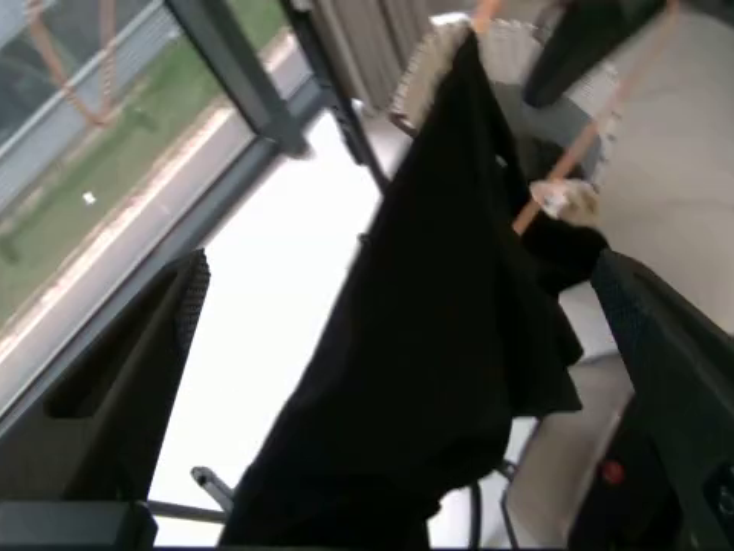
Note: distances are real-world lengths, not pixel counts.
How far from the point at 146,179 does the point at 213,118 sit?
27.7cm

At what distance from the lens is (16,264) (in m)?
1.248

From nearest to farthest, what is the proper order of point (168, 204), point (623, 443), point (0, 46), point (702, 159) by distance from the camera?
point (623, 443), point (0, 46), point (702, 159), point (168, 204)

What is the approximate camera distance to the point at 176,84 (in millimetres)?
1391

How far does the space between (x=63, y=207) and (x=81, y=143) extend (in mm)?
175

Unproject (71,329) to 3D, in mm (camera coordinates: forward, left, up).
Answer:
(1431, 864, -159)

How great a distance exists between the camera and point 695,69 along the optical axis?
4.540ft

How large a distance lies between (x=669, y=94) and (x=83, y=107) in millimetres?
1527

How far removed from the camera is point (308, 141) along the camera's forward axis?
1.650m

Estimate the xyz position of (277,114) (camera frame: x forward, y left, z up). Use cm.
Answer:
(150.2, 27.2, 48.3)

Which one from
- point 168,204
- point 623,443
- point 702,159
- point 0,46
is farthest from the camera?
point 168,204

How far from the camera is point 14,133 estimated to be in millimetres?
1138

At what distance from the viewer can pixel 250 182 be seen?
160.3 centimetres

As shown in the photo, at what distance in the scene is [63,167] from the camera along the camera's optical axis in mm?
1246

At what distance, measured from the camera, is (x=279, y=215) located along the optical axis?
1.531 meters

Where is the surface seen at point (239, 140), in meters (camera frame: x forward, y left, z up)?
(1.614, 0.416, 0.436)

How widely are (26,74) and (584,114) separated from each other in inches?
48.01

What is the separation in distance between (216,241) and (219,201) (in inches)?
4.97

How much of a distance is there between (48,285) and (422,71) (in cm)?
112.0

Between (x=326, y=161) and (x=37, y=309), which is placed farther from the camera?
(x=326, y=161)

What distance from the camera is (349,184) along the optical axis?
4.975 feet

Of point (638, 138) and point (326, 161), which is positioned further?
point (326, 161)
